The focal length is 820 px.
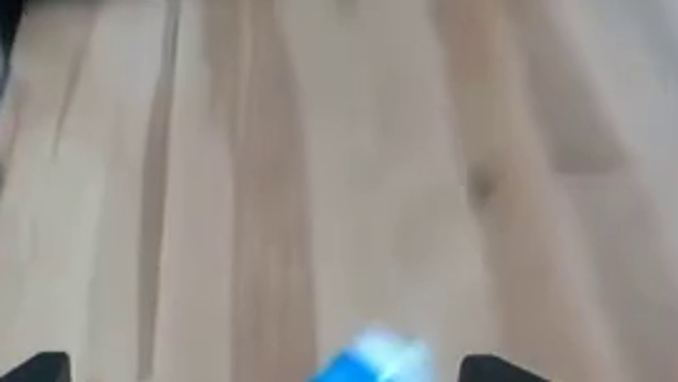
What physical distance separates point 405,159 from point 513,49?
103 mm

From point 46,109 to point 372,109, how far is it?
24.0cm

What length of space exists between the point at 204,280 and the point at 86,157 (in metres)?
0.145

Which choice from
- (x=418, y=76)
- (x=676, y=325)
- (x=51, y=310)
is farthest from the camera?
(x=418, y=76)

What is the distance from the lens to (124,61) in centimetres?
59.4

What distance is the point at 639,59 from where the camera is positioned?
0.502 meters

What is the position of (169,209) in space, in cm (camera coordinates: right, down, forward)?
(-10.4, 1.1, 49.0)

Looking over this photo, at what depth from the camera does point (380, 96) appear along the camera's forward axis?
1.709 ft

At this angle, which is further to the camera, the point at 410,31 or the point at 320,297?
the point at 410,31

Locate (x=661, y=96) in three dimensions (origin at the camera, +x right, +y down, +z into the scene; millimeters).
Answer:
(169, -49, 481)

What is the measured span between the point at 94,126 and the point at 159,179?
8.2 centimetres

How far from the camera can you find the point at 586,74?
1.645 ft

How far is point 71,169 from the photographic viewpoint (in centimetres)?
53.0

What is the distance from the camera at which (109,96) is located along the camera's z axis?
571 millimetres

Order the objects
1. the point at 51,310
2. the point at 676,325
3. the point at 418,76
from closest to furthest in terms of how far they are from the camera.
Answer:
the point at 676,325
the point at 51,310
the point at 418,76

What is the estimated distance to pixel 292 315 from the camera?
42.7 centimetres

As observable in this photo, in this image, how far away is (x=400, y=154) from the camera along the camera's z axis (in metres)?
0.487

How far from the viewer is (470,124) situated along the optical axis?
0.493 meters

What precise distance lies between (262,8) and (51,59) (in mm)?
169

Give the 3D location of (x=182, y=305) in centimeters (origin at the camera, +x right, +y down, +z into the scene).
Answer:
(-8.7, 6.3, 44.3)

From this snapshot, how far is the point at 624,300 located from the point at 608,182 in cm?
7.2

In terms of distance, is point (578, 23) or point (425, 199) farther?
point (578, 23)

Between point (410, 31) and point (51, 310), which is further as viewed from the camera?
point (410, 31)
